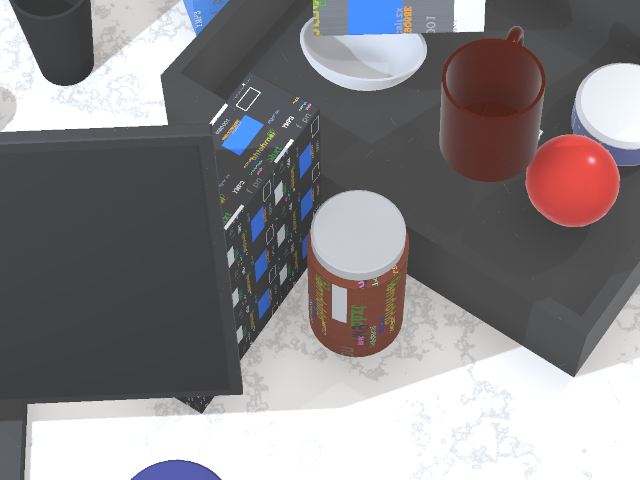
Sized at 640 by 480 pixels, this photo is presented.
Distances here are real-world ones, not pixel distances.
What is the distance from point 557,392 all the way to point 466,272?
119 millimetres

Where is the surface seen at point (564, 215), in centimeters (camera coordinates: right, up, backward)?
(19.3, 1.9, -130.3)

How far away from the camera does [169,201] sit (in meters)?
0.939

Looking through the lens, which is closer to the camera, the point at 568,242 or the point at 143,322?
the point at 143,322

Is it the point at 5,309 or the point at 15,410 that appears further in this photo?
the point at 15,410

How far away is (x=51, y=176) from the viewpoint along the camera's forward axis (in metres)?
0.910

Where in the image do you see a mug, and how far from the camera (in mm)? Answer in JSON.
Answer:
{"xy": [491, 92], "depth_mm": 1328}

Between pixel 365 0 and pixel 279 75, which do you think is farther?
pixel 279 75

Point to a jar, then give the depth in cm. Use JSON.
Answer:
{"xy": [357, 273], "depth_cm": 117.0}

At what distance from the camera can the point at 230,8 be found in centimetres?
136.4

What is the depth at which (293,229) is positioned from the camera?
4.088 feet

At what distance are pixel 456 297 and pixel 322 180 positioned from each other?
0.140 m

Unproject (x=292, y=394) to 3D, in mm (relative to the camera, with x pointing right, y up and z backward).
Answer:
(-21, -119, -1278)

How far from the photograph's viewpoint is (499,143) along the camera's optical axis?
1259mm

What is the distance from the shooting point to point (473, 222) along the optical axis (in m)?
1.347

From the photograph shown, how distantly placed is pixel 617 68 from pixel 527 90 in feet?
0.384

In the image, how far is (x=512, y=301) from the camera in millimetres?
1250

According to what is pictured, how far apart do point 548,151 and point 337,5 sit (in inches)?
8.12

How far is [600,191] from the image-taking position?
4.234ft
